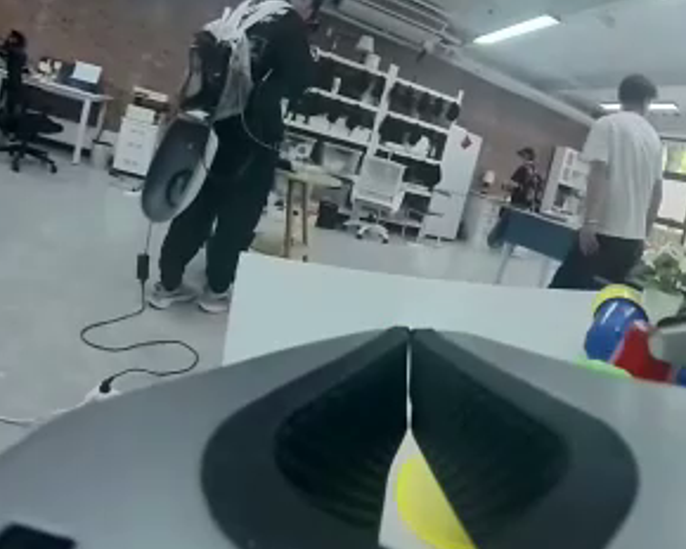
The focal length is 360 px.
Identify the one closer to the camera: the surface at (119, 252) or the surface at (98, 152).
the surface at (119, 252)

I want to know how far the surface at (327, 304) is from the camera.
41 cm

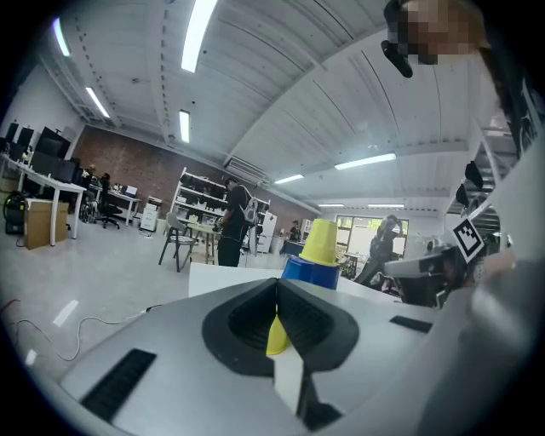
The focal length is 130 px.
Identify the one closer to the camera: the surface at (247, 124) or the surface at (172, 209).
the surface at (247, 124)

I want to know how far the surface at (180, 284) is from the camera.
127 cm

